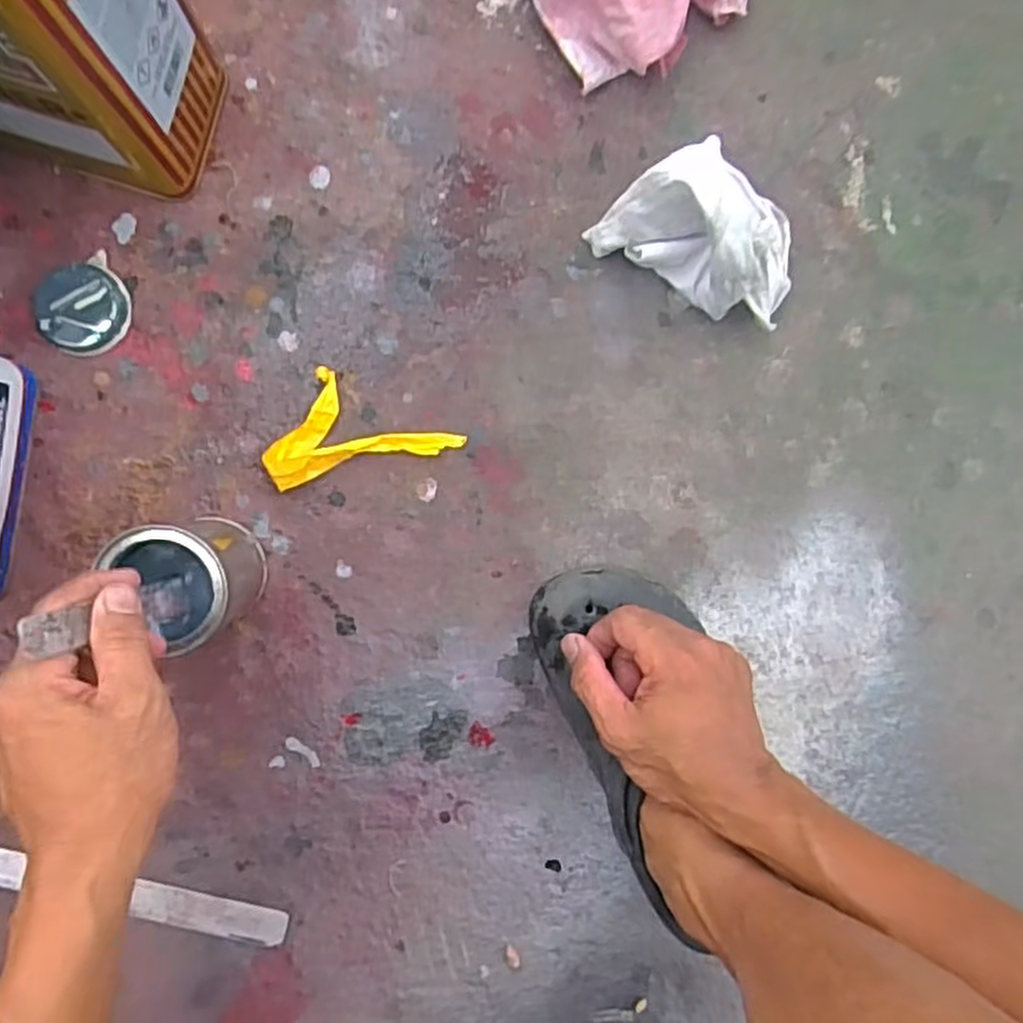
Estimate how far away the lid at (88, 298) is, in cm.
51.2
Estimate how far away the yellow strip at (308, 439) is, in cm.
52.2
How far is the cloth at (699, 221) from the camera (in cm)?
51.5
